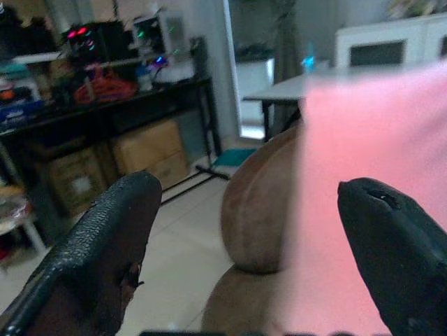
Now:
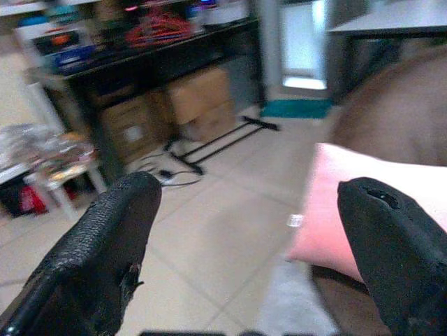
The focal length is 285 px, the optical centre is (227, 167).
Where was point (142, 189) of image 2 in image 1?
on the gripper
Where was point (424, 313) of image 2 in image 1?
on the gripper
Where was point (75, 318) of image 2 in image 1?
on the gripper
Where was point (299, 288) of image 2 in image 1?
out of view
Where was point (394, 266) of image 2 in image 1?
on the gripper
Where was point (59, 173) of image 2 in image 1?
out of view
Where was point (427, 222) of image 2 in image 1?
on the gripper
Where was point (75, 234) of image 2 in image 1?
on the gripper
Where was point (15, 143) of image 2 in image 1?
out of view
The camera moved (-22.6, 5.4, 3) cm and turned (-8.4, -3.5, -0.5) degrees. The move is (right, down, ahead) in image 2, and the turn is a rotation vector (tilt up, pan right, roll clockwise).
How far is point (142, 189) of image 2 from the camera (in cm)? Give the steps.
Same point in image 1: it moves with the camera, so can't triangulate
Estimated depth: about 8.6 cm
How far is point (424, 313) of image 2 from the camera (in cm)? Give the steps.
Same point in image 1: it moves with the camera, so can't triangulate
Estimated depth: about 6.2 cm
